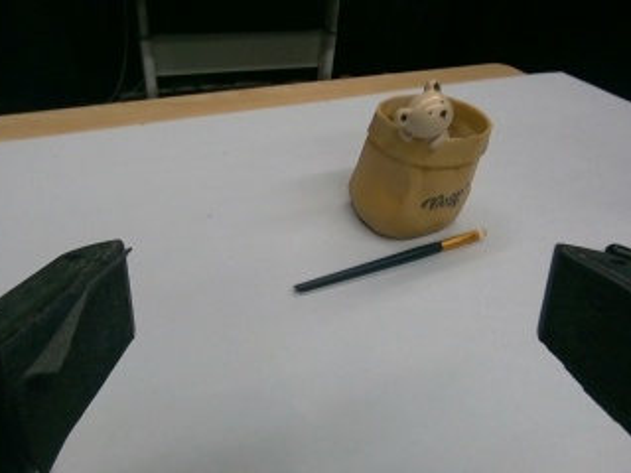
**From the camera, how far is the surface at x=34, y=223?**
Depth: 273 mm.

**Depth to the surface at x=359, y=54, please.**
2262 mm from the camera.

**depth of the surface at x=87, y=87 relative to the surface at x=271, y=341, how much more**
It's 1280 mm deeper.

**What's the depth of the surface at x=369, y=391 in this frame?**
That's 212 mm.

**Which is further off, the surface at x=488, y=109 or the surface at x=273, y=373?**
The surface at x=488, y=109 is further.

